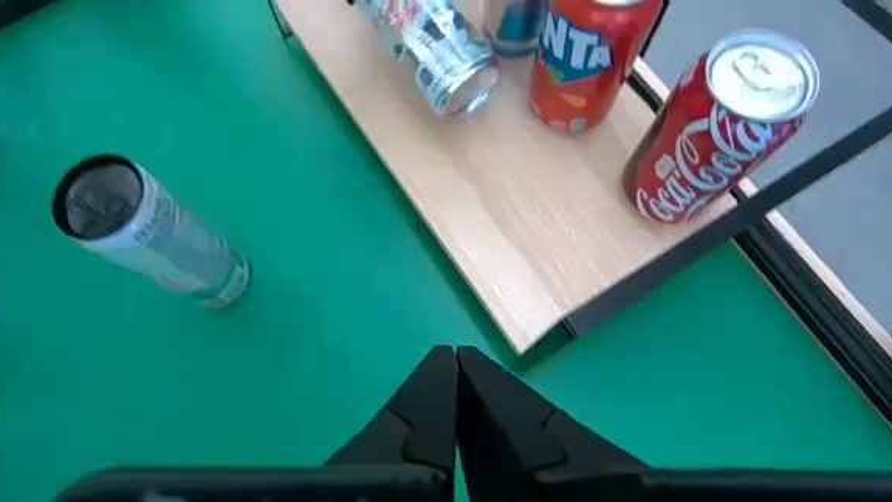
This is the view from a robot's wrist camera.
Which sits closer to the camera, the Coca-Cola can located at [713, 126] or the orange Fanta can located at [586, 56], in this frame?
The Coca-Cola can
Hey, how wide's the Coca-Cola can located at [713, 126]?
About 6.3 centimetres
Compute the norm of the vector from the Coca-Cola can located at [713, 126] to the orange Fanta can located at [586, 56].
About 8.9 centimetres
